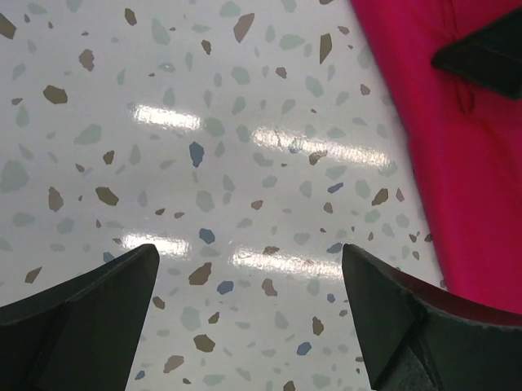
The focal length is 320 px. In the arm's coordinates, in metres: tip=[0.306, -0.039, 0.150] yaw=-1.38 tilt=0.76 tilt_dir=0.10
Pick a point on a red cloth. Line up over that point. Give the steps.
Red cloth: pixel (462, 128)
Spot straight below the gripper: (240, 212)
Error right in the picture ~ 0.207 m
Error up in the picture ~ 0.079 m
Picture right, in the arm's axes = (cos(yaw), sin(yaw)) = (cos(-1.38), sin(-1.38)) = (0.190, -0.982)
Picture up, in the arm's axes = (-sin(yaw), cos(yaw)) = (0.982, 0.190)
Move = error right * picture right + error up * picture up = 0.207 * (0.190, -0.982) + 0.079 * (0.982, 0.190) = (0.117, -0.188) m
Target = tip + move = (0.306, -0.039) + (0.117, -0.188) = (0.423, -0.227) m
Length of the move = sqrt(0.117**2 + (-0.188)**2) = 0.221 m
Already lined up (within 0.02 m)? 0.221 >= 0.02, so no
